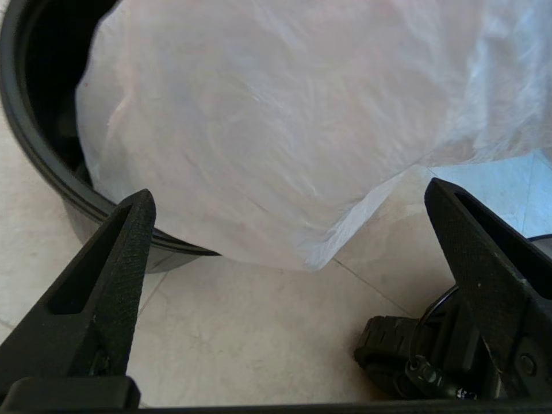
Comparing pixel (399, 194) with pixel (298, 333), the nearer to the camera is pixel (298, 333).
